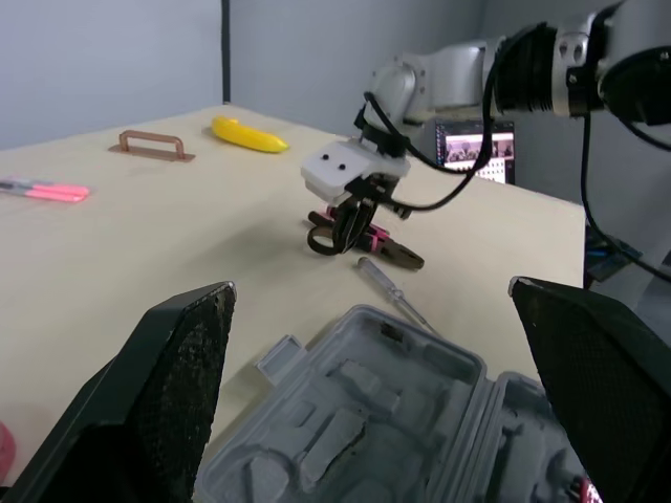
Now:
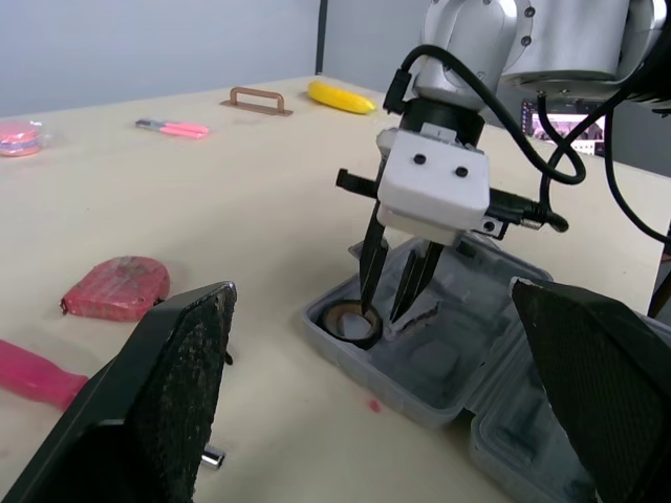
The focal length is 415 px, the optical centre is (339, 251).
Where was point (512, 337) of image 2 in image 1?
[450, 464]
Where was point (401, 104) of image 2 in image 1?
moved
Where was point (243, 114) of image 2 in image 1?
[135, 163]
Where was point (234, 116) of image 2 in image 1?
[123, 166]
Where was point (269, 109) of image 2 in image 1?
[167, 154]
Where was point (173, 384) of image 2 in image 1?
on the gripper
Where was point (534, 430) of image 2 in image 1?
out of view
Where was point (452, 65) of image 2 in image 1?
moved
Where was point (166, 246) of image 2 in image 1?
[18, 380]
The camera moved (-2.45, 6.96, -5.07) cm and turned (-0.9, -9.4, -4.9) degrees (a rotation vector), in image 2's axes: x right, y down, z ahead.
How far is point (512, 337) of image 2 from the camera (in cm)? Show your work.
Match in image 1: (450, 464)
Lens distortion: small
With the camera's turn undone = (450, 464) rotated by (0.9, 9.4, 4.9) degrees = (506, 480)
Parallax in y = 480 - 337 = 143 px
Pixels from centre = 480 - 251 = 229 px
Depth = (focal length * move down - pixels from centre * move ahead) / parallax = (415 * 6.96 - 229 * (-5.07)) / 143 = (2888.4 - (-1161.03)) / 143 = 4049.43 / 143 = 28.3 cm
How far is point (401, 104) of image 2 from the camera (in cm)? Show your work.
Match in image 1: it moved, so can't triangulate
Depth ≈ 23.2 cm
